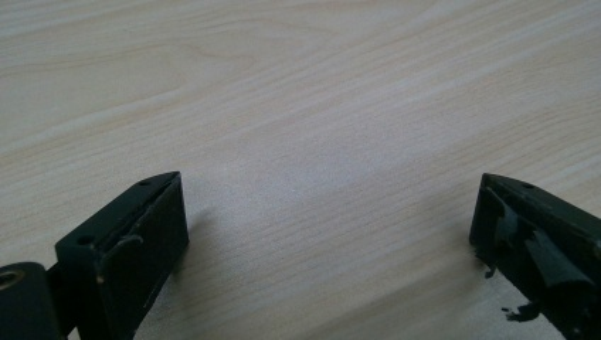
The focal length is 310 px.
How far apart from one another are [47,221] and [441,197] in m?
0.14

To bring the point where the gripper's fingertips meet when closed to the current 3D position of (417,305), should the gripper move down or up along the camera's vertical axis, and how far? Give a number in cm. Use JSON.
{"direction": "down", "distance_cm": 3.3}

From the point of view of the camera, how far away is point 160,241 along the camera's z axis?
7.6cm

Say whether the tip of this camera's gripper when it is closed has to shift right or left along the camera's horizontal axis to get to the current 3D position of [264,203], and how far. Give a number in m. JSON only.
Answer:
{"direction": "left", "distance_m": 0.022}

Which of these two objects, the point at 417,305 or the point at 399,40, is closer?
the point at 417,305

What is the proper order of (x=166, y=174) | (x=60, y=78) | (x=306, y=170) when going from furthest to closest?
1. (x=60, y=78)
2. (x=306, y=170)
3. (x=166, y=174)

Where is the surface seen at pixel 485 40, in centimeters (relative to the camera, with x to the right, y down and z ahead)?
(8.4, -5.9, 13.8)

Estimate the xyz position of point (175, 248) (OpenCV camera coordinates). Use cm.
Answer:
(-3.4, 2.1, 8.4)

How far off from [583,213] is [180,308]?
106 millimetres

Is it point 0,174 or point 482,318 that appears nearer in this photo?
point 482,318

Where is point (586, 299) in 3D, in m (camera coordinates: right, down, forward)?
(0.054, 0.024, 0.058)

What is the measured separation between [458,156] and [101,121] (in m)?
0.14

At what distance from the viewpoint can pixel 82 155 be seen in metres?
0.12

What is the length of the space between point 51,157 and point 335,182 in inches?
4.21

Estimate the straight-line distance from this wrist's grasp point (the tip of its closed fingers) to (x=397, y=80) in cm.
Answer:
5.7

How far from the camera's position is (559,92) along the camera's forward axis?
0.408 feet

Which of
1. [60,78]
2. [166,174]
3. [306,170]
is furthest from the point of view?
[60,78]

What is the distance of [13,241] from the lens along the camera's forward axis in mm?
102

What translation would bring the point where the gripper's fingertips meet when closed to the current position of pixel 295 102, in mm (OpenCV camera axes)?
(-12, -35, 11)

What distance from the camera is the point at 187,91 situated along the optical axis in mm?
128

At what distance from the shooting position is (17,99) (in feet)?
0.42

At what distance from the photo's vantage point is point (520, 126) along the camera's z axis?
118mm

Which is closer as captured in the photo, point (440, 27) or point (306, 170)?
point (306, 170)

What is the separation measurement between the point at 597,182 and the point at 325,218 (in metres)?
0.10

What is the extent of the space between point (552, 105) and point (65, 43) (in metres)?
0.21

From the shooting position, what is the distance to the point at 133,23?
14.6cm

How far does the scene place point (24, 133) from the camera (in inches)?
4.73
